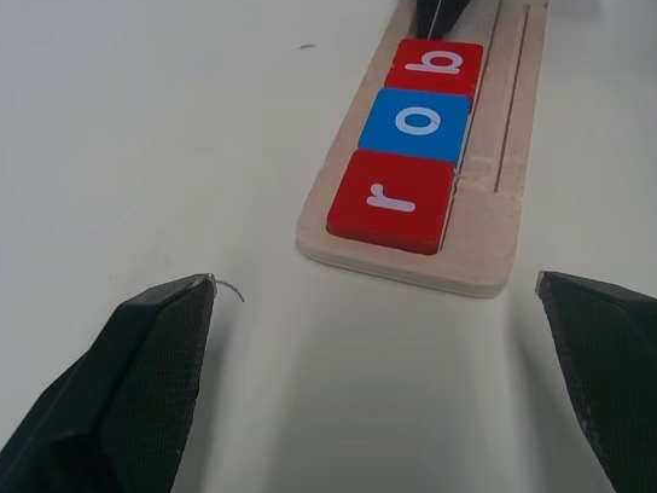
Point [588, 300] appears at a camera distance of 3.3 in.
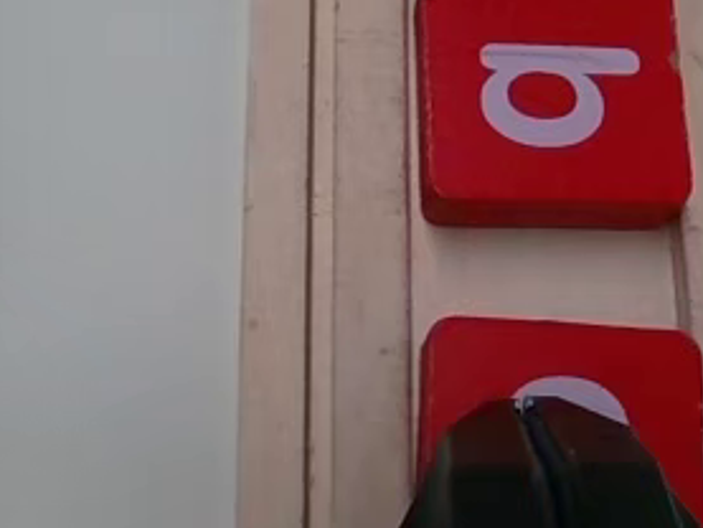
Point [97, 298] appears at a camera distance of 4.6 in.
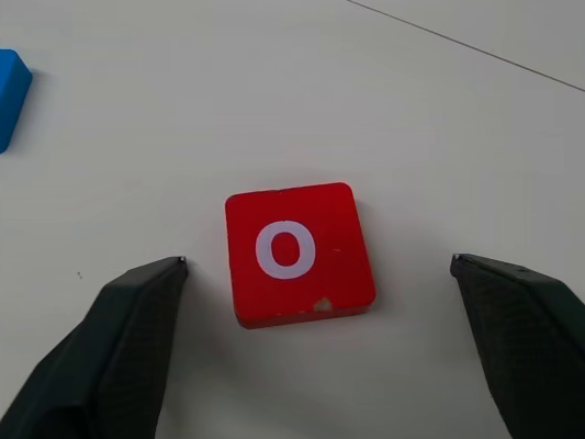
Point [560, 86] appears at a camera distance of 5.7 in.
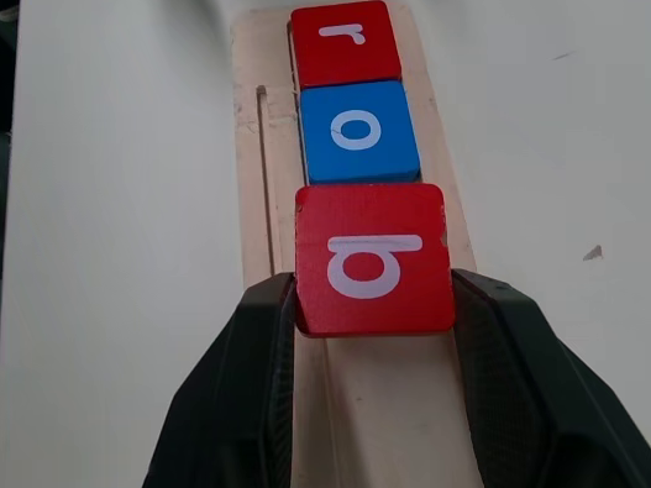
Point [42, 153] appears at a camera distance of 5.8 in.
